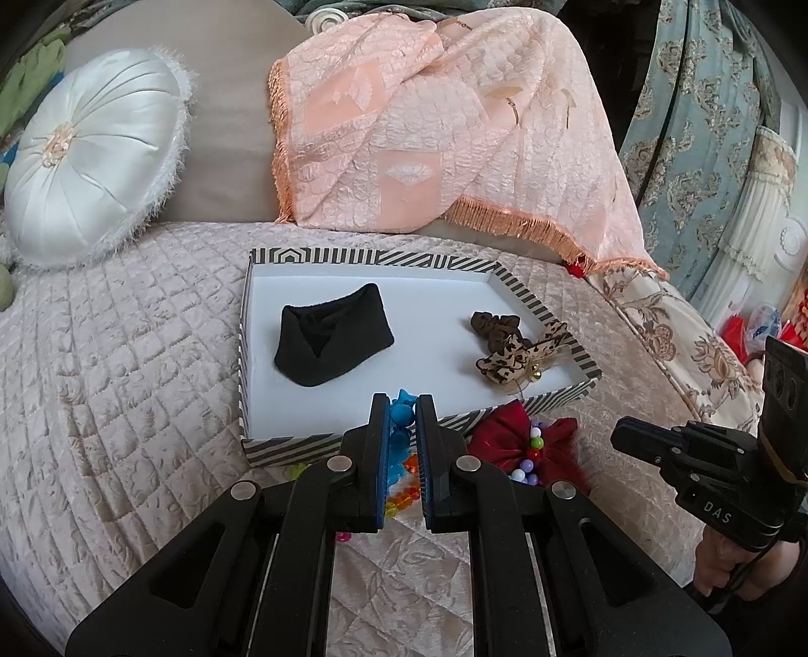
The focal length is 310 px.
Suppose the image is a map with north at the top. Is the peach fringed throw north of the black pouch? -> Yes.
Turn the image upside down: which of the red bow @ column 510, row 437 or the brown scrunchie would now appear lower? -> The brown scrunchie.
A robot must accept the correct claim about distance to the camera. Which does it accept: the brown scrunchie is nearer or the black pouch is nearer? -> The black pouch is nearer.
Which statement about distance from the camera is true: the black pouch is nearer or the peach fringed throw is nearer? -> The black pouch is nearer.
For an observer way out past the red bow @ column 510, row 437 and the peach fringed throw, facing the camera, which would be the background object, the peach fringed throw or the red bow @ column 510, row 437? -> The red bow.
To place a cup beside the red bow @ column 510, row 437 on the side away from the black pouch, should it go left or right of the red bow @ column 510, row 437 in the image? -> Right.
